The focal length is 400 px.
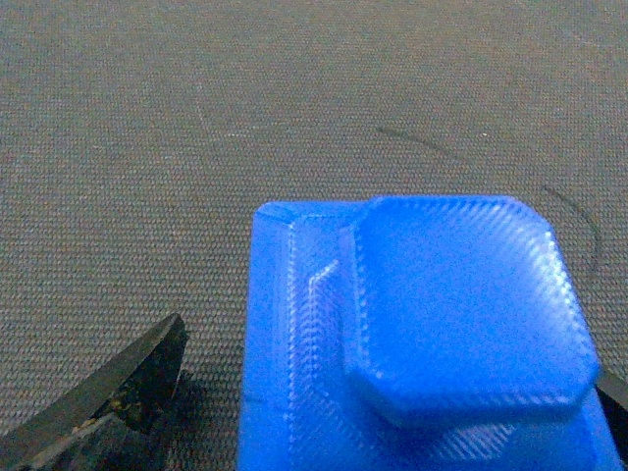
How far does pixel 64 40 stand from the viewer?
18.7 cm

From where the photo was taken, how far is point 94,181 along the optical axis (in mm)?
146

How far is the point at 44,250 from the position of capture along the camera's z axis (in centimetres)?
13.1

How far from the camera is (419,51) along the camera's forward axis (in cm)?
19.3

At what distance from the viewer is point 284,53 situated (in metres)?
0.19

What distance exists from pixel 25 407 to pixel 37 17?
7.41 inches

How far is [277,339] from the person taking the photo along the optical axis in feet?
0.20

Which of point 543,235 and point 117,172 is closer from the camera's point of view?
point 543,235

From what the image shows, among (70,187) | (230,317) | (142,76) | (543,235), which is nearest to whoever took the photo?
(543,235)

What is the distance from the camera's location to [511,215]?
61 mm

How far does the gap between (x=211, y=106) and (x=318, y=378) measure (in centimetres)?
14.1

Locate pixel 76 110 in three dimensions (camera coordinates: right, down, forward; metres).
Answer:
(-0.103, -0.057, 0.165)

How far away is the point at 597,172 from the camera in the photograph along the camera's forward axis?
155 millimetres

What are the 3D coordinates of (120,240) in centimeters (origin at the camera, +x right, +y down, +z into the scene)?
(-6.8, -0.2, 13.3)

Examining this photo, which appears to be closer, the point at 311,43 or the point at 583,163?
the point at 583,163

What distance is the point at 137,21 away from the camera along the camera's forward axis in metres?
0.20

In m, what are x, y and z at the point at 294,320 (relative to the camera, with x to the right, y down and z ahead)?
(-0.004, 0.012, 0.062)

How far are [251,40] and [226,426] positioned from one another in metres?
0.17

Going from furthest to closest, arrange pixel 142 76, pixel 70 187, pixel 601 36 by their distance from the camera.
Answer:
pixel 601 36 > pixel 142 76 > pixel 70 187

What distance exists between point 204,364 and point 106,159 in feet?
0.30

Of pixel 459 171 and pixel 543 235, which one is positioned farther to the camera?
pixel 459 171

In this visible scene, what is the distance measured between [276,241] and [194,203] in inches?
3.27

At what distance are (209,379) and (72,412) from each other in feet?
0.17
